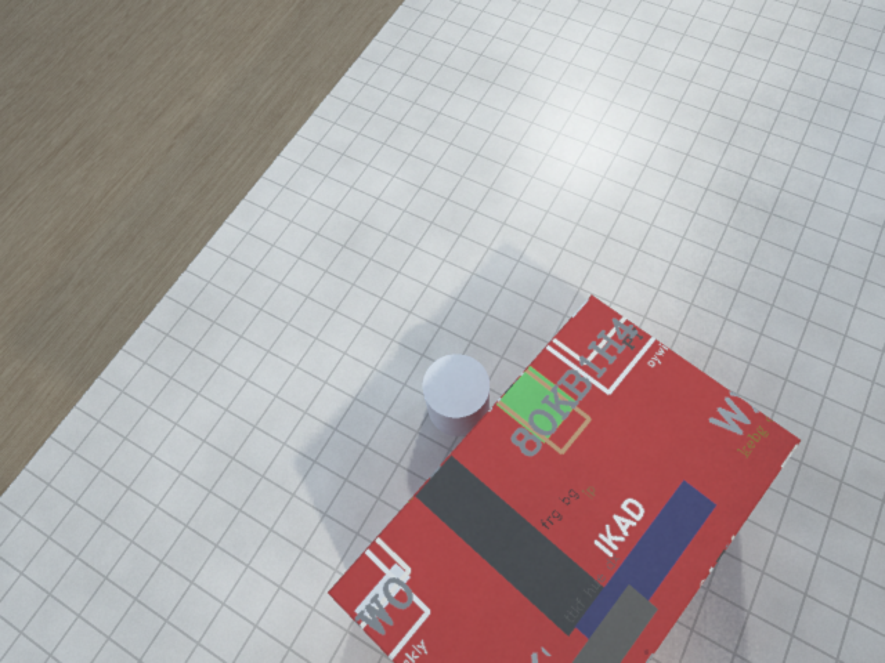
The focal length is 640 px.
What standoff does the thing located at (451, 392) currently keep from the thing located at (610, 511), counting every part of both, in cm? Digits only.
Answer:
1
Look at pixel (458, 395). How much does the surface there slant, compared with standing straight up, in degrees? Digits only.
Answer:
90
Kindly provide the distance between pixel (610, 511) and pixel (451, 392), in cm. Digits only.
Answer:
9
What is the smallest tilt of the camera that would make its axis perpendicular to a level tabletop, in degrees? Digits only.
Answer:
25
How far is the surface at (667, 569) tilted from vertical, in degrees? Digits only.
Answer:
90
